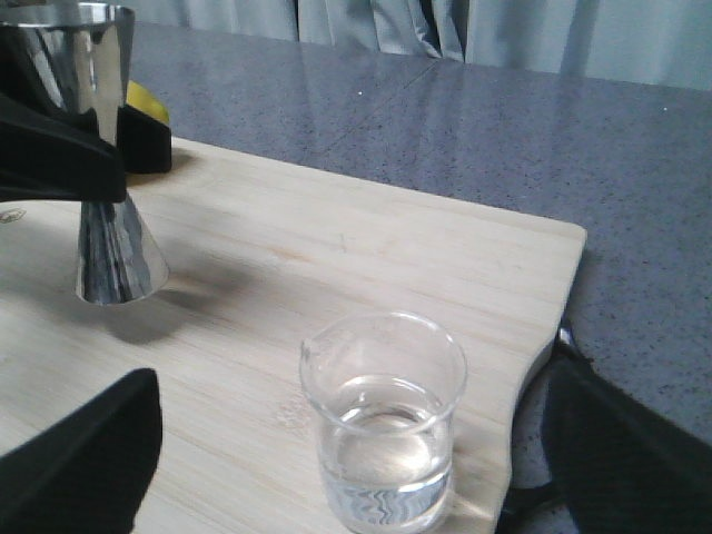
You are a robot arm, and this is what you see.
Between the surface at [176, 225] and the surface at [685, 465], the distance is 12.2 inches.
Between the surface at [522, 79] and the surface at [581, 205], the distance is 10.2 inches.
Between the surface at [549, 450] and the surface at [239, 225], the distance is 10.4 inches.
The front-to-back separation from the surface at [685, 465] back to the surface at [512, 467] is 5.5 inches.
